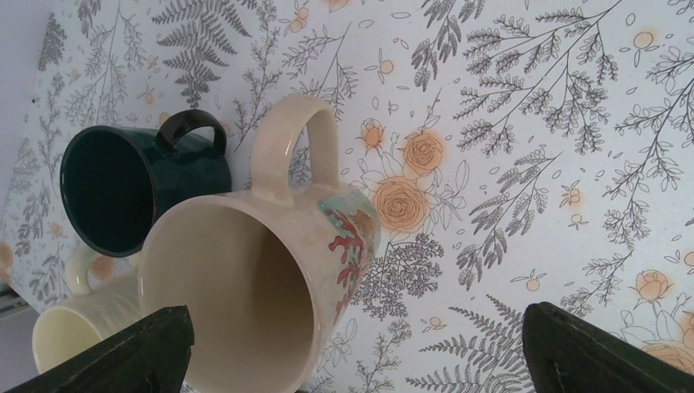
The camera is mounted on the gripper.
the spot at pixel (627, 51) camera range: 203 mm
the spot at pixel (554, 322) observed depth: 79 mm
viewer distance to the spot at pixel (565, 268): 230 mm
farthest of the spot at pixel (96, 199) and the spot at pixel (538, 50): the spot at pixel (96, 199)
